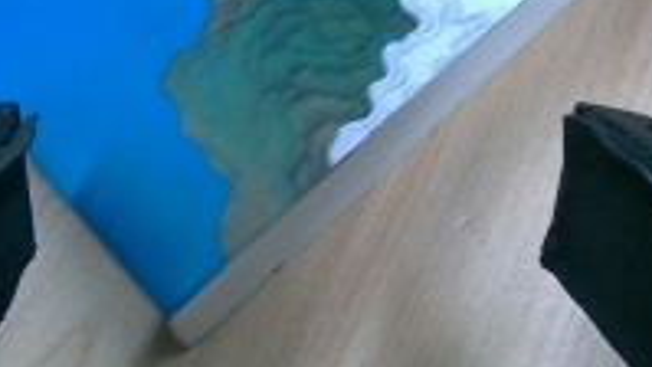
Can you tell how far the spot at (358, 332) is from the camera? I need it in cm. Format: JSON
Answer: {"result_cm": 12.9}
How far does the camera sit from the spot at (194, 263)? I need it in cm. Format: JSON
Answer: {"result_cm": 11.5}
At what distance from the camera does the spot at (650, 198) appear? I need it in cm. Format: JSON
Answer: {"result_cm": 8.3}
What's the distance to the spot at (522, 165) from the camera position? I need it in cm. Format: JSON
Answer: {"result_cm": 14.4}
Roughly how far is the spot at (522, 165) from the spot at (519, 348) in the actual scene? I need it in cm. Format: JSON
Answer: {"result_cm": 3.6}
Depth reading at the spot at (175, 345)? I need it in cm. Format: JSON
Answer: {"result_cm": 12.4}
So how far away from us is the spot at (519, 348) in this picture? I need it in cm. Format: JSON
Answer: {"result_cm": 13.0}
